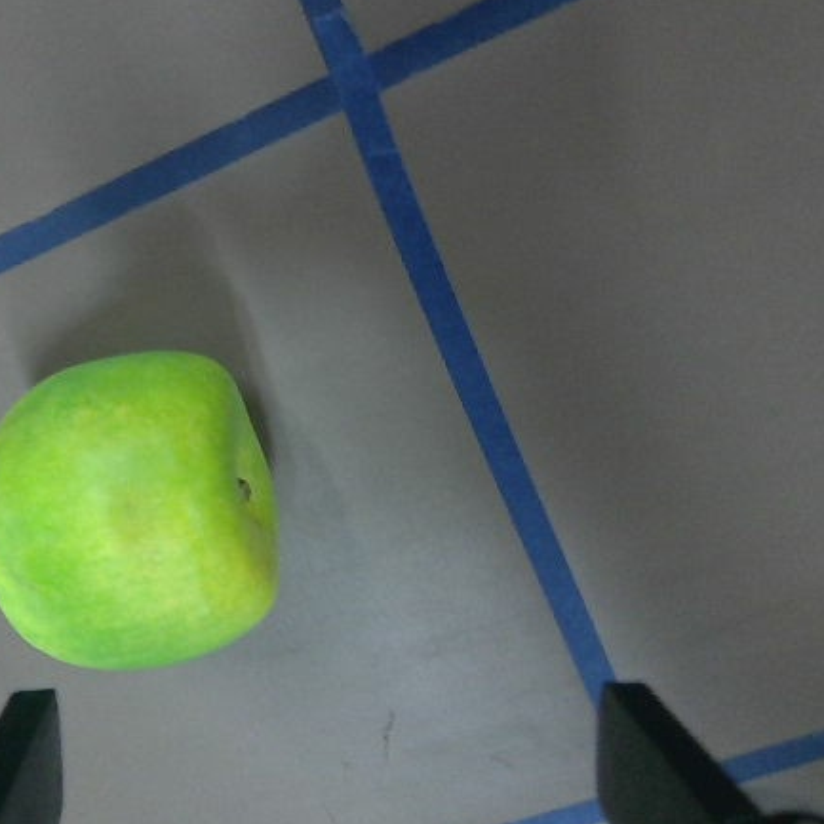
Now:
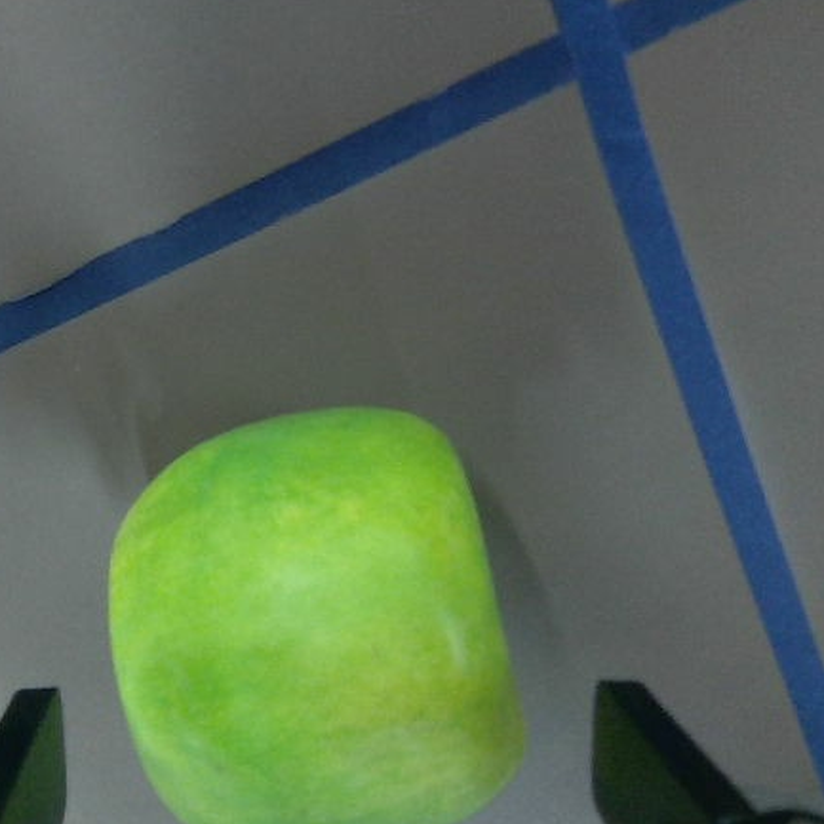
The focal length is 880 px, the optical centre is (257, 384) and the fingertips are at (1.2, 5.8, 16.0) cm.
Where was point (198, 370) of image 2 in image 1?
[77, 325]
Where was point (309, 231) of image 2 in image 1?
[154, 220]
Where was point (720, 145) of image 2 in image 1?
[460, 162]
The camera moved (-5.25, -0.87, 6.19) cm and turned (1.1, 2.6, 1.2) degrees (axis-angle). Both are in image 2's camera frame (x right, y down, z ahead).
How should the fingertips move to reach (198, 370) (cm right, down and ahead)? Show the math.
Match in image 1: (77, 325)
Lens distortion: small
With the camera's turn undone = (77, 325) rotated by (-1.1, -2.6, -1.2) degrees = (34, 346)
Shift in x = 34 - 198 = -164 px
Pixels from centre = 34 - 257 = -223 px
Depth = (focal length * move right - pixels from centre * move ahead) / shift = (880 * (-5.25) - (-223) * 6.19) / (-164) = (-4620 - (-1380.37)) / (-164) = -3239.63 / (-164) = 19.8 cm
Right of the camera = (x - centre x) * depth / focal length = (198 - 257) * 19.8 / 880 = -1.3 cm
Down from the camera = (y - centre y) * depth / focal length = (370 - 384) * 19.8 / 880 = -0.3 cm
Offset = (right, down, depth) - fingertips = (-1.3, -0.3, 19.8) - (1.2, 5.8, 16.0) = (-2.5, -6.1, 3.8) cm
Would the fingertips close on that exact spot? no
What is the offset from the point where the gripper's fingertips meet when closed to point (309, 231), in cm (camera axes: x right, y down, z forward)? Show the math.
Match in image 1: (154, 220)
Lens distortion: small
With the camera's turn undone = (154, 220) rotated by (-1.1, -2.6, -1.2) degrees = (110, 239)
Shift in x = 110 - 309 = -199 px
Pixels from centre = 110 - 257 = -147 px
Depth = (focal length * move right - pixels from centre * move ahead) / shift = (880 * (-5.25) - (-147) * 6.19) / (-199) = (-4620 - (-909.93)) / (-199) = -3710.07 / (-199) = 18.6 cm
Right of the camera = (x - centre x) * depth / focal length = (309 - 257) * 18.6 / 880 = 1.1 cm
Down from the camera = (y - centre y) * depth / focal length = (231 - 384) * 18.6 / 880 = -3.2 cm
Offset = (right, down, depth) - fingertips = (1.1, -3.2, 18.6) - (1.2, 5.8, 16.0) = (-0.1, -9.0, 2.6) cm
Would the fingertips close on that exact spot? no
